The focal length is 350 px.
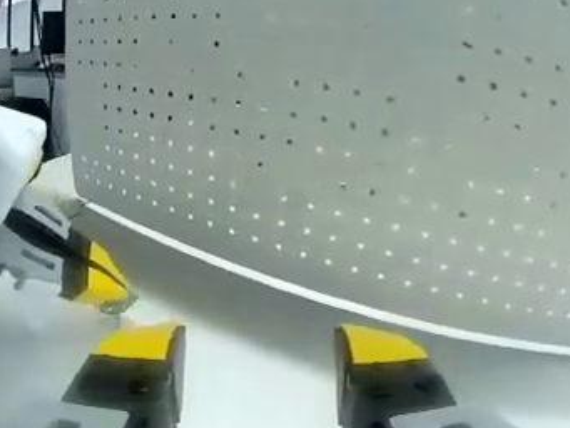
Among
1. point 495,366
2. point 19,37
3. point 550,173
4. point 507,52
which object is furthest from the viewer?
point 19,37

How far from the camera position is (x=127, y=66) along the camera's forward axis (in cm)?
32.5

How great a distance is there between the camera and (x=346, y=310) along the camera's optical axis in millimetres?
339

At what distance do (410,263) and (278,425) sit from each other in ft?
0.565

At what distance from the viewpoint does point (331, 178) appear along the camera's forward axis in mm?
292

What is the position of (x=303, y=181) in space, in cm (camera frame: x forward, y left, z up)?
(30.4, -1.6, 2.8)

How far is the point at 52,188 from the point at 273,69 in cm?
42.6

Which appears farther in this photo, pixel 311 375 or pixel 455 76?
pixel 311 375

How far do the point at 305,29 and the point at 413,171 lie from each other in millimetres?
140

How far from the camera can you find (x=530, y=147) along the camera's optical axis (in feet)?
0.720

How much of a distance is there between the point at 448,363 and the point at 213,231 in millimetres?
270

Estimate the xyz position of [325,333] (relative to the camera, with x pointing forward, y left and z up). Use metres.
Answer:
(0.311, -0.038, -0.110)

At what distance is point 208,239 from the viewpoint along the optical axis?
0.375m

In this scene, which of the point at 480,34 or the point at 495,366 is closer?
the point at 480,34

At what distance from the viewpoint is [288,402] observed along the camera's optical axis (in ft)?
0.793

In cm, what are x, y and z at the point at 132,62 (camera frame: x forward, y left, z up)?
(32.1, 15.9, 15.6)

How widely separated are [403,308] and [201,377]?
19.1cm

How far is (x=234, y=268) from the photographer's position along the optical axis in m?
0.380

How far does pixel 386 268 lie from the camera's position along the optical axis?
12.12 inches

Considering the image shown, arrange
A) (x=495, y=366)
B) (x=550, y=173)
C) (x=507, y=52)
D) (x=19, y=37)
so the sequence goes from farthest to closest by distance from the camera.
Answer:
(x=19, y=37) > (x=495, y=366) > (x=550, y=173) > (x=507, y=52)

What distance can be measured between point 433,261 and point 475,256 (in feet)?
0.124

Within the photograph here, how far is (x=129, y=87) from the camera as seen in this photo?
335 mm

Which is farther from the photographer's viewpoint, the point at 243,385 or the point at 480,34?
the point at 243,385
